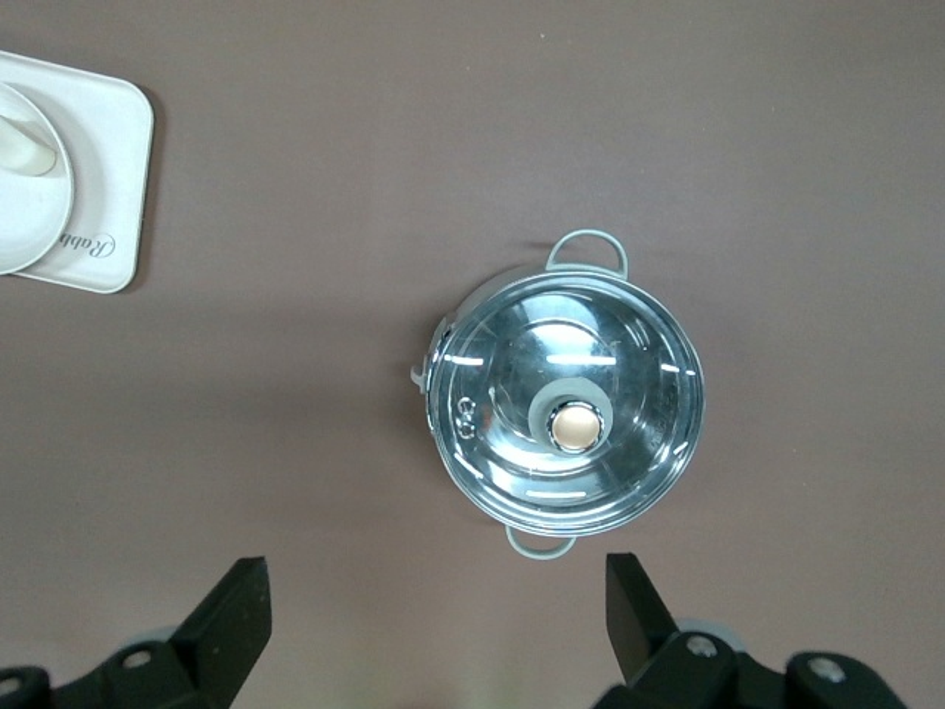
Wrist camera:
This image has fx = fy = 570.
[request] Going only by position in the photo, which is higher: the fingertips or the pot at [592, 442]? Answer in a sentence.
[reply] In the photo, the pot at [592, 442] appears higher than the fingertips.
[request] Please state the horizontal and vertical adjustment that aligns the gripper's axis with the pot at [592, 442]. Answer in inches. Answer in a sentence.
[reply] To line the gripper up with the pot at [592, 442] in its own frame, it should move 4.2 inches right and 1.6 inches down.
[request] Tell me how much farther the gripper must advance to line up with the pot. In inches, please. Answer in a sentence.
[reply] The pot lies ahead of the gripper tips, along the gripper axis, by 11.3 inches.
